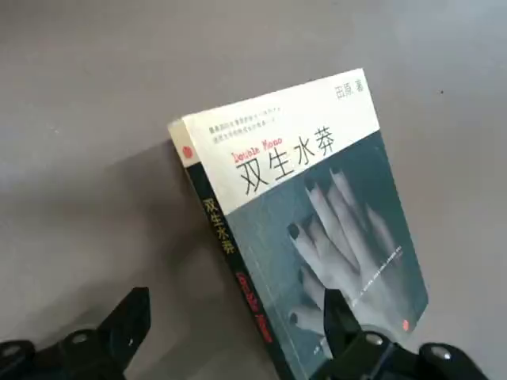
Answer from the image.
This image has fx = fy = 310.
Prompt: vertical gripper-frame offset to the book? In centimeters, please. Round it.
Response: up: 6 cm

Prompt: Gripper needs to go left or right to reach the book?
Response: right

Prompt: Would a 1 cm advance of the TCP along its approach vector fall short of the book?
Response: yes

